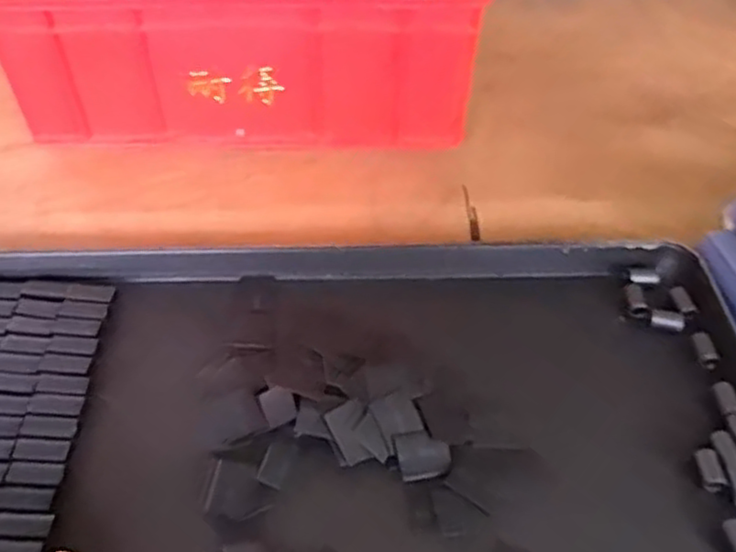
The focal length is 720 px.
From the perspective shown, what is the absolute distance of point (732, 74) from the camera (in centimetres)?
70.7

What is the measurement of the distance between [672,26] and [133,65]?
54.8 centimetres

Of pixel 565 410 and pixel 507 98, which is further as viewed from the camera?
pixel 507 98

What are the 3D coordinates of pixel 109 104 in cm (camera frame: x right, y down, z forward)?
(-22.5, -14.9, 59.7)

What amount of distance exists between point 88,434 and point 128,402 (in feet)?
0.101

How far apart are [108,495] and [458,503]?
201mm

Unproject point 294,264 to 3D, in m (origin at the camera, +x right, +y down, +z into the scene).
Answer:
(-0.056, -0.009, 0.533)

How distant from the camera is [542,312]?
521 millimetres

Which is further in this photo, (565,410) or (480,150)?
(480,150)

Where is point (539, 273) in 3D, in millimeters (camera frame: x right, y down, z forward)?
(122, -3, 534)

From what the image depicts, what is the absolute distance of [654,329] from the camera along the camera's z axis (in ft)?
1.671

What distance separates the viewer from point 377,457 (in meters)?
0.437

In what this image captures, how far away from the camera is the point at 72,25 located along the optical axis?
20.94 inches

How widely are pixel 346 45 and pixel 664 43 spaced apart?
1.233ft

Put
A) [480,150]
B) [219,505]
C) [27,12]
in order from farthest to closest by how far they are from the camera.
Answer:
[480,150] > [27,12] > [219,505]

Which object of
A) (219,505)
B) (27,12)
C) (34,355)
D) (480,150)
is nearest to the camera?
(219,505)

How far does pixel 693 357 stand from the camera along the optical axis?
0.497 m

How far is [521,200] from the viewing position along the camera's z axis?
597mm

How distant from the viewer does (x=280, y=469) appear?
0.430m

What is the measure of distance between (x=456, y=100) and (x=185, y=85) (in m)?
0.223

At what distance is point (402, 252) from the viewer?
1.747 ft

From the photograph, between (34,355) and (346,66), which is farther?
(346,66)

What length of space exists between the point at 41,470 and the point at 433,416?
23.6 cm
